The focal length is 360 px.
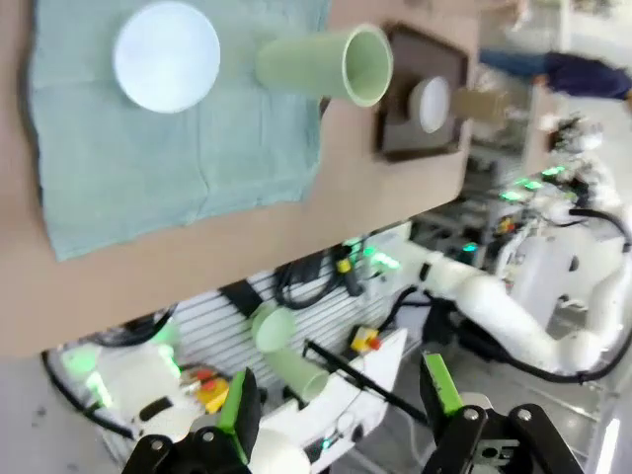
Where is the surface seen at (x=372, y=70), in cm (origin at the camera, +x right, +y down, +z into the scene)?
(6.9, -19.4, 36.4)

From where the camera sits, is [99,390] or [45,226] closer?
[45,226]

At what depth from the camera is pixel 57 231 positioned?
0.321 m

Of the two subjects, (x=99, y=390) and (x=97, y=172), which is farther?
(x=99, y=390)

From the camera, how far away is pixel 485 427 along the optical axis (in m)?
0.090

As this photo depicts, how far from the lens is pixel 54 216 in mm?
309

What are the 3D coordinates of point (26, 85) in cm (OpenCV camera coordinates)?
(-27.6, -15.4, 24.3)

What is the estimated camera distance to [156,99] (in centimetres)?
32.2

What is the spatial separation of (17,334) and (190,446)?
0.396 metres

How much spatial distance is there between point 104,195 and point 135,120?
88 millimetres

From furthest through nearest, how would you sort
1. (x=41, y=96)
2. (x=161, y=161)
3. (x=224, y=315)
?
1. (x=224, y=315)
2. (x=161, y=161)
3. (x=41, y=96)

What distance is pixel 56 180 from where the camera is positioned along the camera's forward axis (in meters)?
0.295

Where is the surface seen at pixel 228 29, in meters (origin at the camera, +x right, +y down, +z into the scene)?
(-0.097, -0.255, 0.364)

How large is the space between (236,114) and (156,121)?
0.103m

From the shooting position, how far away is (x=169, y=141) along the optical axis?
1.230 feet

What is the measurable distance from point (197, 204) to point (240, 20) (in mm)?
234

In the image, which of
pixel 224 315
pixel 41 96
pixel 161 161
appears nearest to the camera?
pixel 41 96

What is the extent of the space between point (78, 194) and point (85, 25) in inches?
6.94

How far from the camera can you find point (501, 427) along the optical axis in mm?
89

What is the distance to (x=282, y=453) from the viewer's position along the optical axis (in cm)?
41.8

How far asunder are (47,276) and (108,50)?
0.261 m

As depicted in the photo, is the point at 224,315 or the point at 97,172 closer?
the point at 97,172

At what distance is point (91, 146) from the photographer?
316mm
